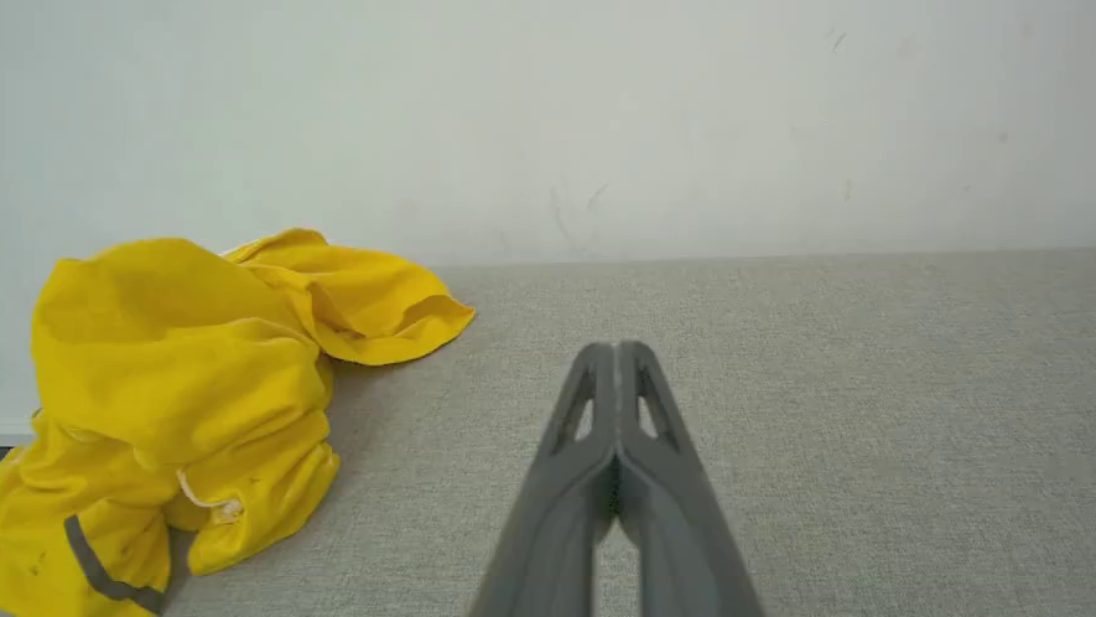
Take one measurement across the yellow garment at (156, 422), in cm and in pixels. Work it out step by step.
Physical size ≈ 21.4 cm
Opposite edges: (3, 609), (314, 231)
Size in the image = √((314 − 3)² + (609 − 231)²) = 489 px
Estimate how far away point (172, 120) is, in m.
0.518
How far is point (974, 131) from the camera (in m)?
0.510
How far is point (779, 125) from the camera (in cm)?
51.3
